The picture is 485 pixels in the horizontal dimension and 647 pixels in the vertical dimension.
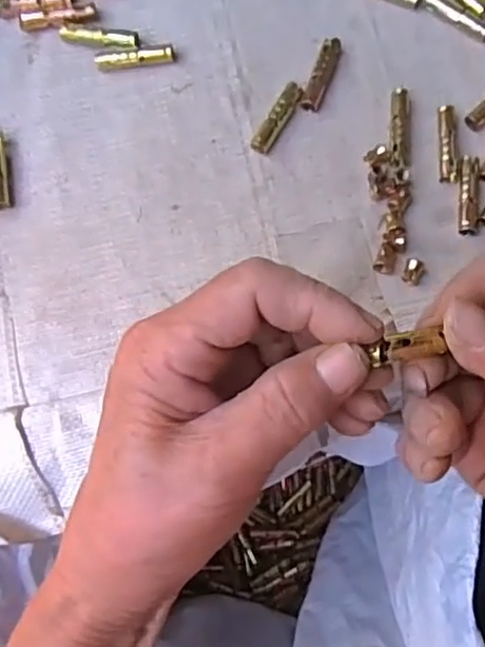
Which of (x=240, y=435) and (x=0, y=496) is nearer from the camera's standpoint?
(x=240, y=435)

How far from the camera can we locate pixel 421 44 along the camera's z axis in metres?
0.34

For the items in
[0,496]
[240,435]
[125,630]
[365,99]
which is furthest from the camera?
[365,99]

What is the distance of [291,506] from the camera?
1.946 feet

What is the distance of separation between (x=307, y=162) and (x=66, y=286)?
0.13 m

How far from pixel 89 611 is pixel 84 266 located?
164 millimetres

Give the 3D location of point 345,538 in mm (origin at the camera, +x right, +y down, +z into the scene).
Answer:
(85, 176, 529)

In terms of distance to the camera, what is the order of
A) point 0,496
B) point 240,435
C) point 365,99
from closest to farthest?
1. point 240,435
2. point 0,496
3. point 365,99

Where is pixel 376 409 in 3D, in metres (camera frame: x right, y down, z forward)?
(0.046, 0.029, 0.218)

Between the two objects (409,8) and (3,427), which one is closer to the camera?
(3,427)

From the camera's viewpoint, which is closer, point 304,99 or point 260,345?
point 260,345

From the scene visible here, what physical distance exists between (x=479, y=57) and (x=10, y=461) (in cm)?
30.0

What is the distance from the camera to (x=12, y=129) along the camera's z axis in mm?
342

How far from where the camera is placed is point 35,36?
35.3cm

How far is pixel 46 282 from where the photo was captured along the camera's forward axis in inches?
12.73

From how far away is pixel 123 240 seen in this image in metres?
0.33

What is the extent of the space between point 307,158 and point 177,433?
18.2cm

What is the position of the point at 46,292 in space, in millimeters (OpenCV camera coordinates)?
(-92, -15, 322)

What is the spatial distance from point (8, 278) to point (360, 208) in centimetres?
17.4

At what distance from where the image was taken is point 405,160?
32.3 centimetres

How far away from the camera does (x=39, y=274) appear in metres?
0.33

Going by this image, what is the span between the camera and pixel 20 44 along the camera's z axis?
0.35 m

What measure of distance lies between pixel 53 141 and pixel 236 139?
93mm
